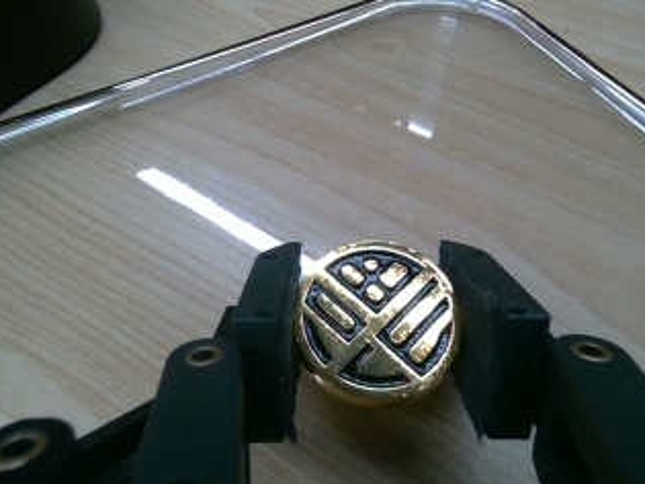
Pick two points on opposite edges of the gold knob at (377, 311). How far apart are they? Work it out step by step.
Physical span ≈ 3.0 cm
Opposite edges: (377, 243), (377, 402)
Span in the image = 402 - 243 = 159 px
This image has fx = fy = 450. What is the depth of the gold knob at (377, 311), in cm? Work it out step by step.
Distance from the camera = focal length × physical span / span in the image = 450 × 3.0 / 159 = 8.5 cm
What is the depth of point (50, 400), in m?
0.107
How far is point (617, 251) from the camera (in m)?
0.127
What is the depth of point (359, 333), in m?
0.080
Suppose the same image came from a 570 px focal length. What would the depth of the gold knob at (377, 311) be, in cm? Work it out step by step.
Distance from the camera = focal length × physical span / span in the image = 570 × 3.0 / 159 = 10.8 cm
